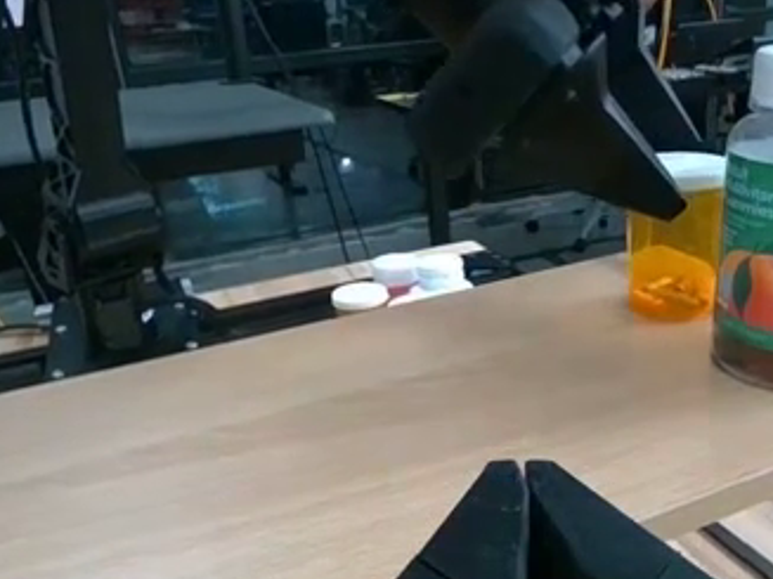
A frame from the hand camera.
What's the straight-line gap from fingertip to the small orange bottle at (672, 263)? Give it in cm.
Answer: The gap is 24.4 centimeters.
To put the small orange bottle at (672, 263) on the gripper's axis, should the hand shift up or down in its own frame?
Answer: Move down.
